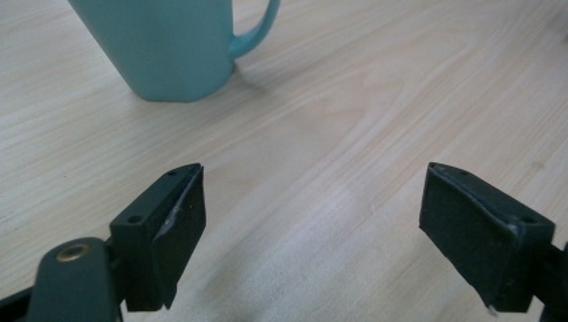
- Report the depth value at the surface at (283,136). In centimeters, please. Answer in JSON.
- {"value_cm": 16.4}
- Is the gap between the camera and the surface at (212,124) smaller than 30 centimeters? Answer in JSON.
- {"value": true}
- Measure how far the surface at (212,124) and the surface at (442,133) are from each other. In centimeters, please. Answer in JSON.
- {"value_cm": 13.2}
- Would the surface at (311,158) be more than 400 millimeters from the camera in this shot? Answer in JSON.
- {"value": false}
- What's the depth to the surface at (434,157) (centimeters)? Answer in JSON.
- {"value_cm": 15.4}
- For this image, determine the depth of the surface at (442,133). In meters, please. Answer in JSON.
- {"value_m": 0.164}
